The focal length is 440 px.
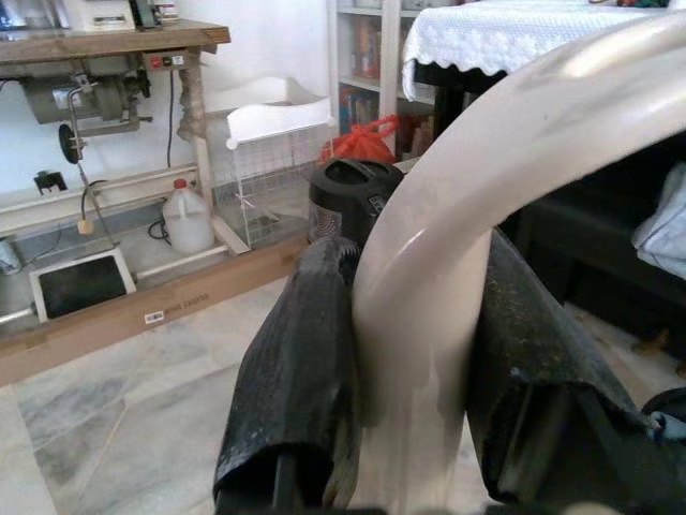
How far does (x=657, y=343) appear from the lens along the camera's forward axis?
1071mm

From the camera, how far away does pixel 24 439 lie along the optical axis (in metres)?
0.89

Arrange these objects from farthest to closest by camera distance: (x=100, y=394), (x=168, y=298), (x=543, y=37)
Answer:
(x=168, y=298)
(x=100, y=394)
(x=543, y=37)

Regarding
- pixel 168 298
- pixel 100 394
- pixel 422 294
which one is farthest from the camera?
pixel 168 298

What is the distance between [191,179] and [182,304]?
483 mm

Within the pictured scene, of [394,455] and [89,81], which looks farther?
[89,81]

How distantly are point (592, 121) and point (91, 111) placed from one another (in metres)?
1.39

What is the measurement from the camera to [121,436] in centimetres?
89.8

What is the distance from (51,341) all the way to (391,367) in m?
1.21

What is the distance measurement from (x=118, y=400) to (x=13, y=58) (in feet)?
2.45

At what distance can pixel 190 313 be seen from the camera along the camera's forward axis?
120.0 cm

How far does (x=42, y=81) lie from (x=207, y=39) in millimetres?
445

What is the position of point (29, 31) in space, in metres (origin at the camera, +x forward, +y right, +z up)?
(1.001, -0.744, 0.511)

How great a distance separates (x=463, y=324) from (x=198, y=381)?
1060mm

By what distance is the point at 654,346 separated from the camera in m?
1.08

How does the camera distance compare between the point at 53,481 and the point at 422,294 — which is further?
the point at 53,481

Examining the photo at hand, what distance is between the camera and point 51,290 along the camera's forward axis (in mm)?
1156

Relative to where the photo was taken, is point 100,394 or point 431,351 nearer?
point 431,351

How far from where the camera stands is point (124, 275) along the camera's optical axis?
4.037 feet

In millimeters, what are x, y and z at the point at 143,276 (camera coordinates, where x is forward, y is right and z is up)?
(1270, -607, -78)

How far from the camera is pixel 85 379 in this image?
1.01m

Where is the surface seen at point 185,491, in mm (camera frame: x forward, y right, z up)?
(811, -307, -464)

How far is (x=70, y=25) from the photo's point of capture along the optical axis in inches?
40.23
